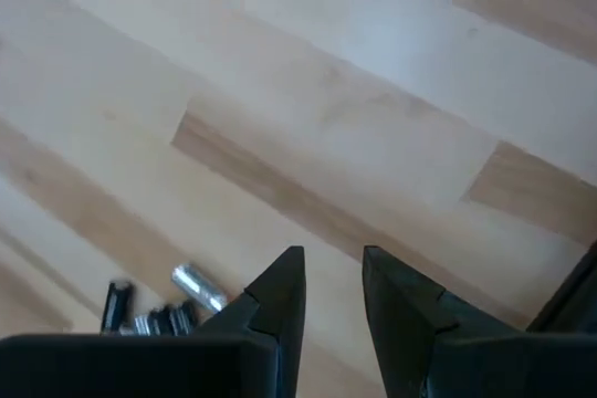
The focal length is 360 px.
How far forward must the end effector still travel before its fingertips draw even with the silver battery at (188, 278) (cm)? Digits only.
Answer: 8.8
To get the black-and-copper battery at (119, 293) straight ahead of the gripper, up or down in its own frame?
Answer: down
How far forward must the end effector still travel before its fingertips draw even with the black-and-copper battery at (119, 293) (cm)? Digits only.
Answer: 9.6
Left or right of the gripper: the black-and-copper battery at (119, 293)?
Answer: left
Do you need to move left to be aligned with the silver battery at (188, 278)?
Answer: Yes.
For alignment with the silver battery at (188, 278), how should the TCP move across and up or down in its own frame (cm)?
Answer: left: 7.5, then down: 6.0
